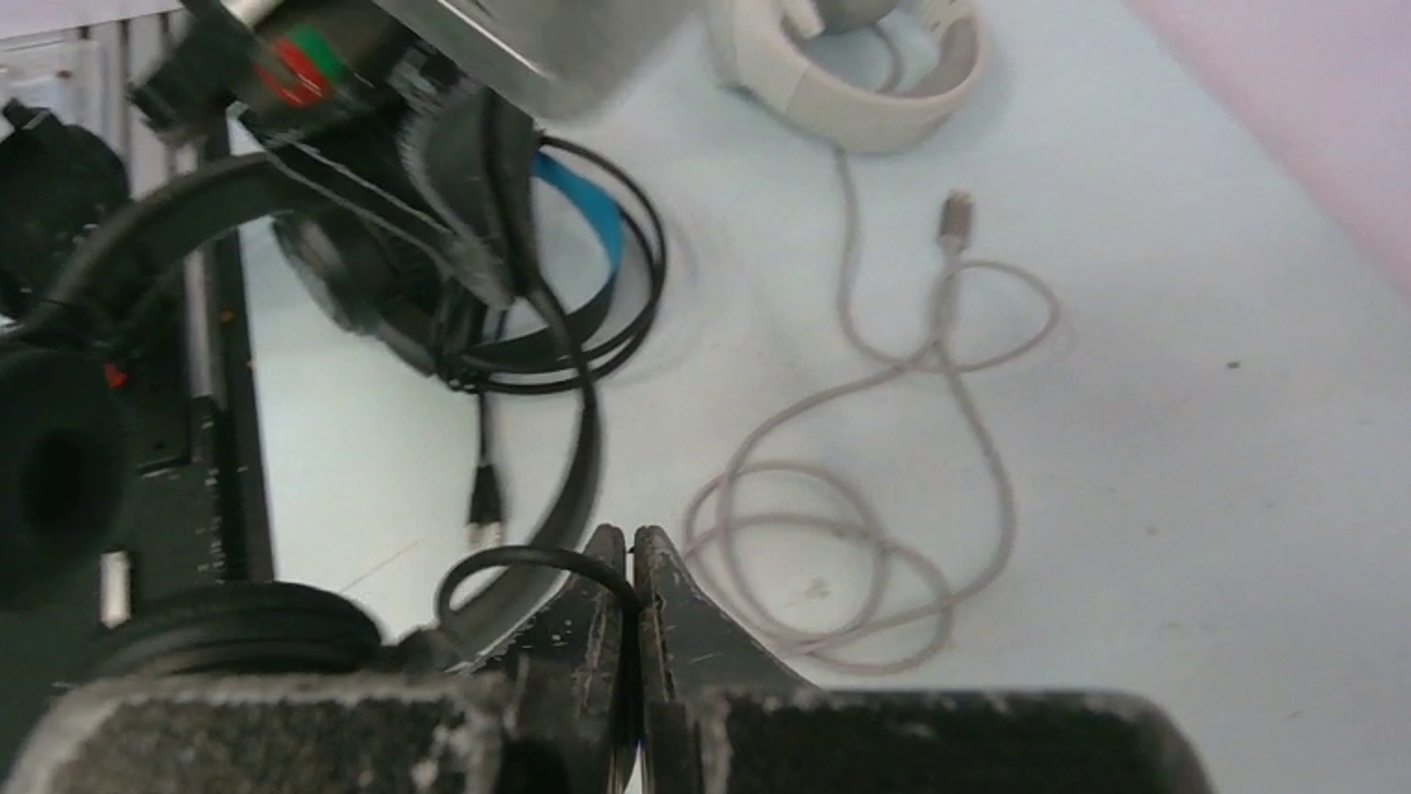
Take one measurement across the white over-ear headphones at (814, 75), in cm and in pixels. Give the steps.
True size ~ 17.4 cm
Endpoints: (720, 75), (981, 75)
Apparent size = 981 - 720 = 261 px
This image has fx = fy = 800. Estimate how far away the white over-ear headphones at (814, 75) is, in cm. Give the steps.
Depth = focal length * true size / apparent size = 800 * 17.4 / 261 = 53.3 cm
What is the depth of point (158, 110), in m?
0.174
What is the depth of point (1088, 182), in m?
0.545
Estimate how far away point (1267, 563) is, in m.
0.420
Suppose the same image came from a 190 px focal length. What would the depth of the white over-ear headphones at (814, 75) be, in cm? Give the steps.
Depth = focal length * true size / apparent size = 190 * 17.4 / 261 = 12.7 cm
